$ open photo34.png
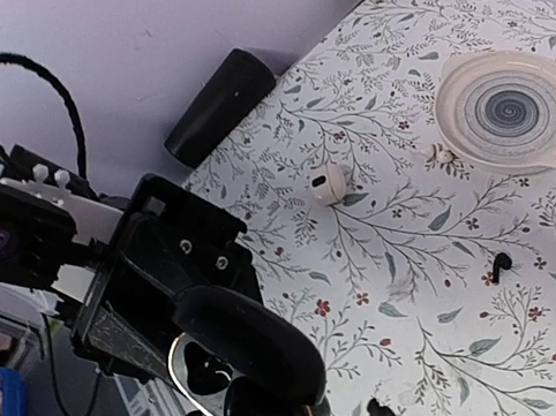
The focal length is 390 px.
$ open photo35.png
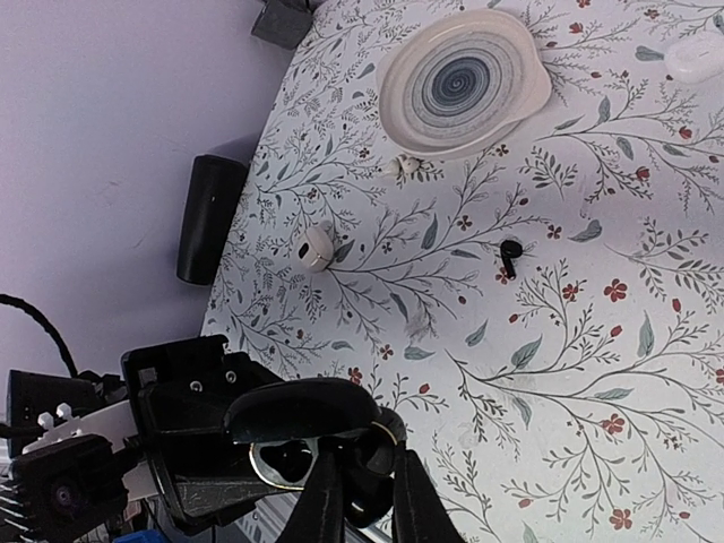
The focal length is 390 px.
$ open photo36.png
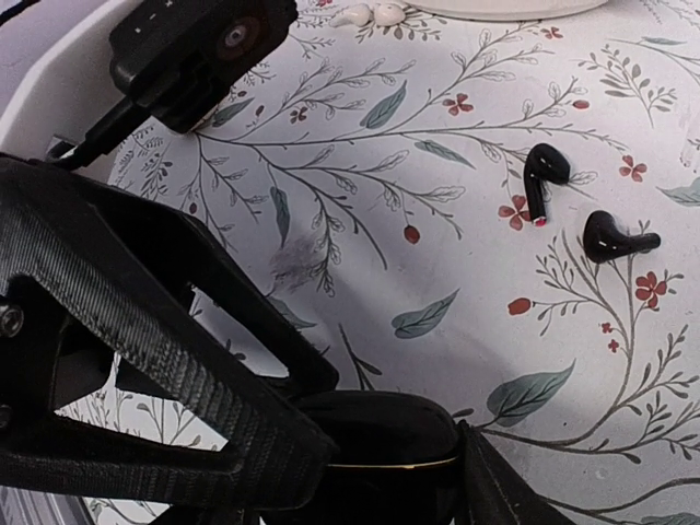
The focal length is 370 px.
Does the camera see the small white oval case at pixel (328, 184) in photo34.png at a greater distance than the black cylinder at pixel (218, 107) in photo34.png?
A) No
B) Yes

A

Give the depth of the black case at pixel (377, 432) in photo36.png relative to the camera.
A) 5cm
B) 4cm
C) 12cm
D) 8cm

D

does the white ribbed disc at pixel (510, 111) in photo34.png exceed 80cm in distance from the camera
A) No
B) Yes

A

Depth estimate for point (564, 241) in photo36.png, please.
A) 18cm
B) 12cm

B

